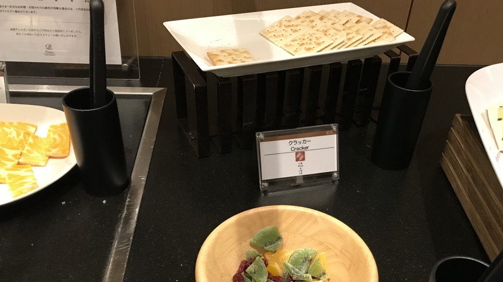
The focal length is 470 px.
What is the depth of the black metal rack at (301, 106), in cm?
64.1
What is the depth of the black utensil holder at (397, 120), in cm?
57.2
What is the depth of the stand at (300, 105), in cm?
64.1
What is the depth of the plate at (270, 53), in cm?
60.3
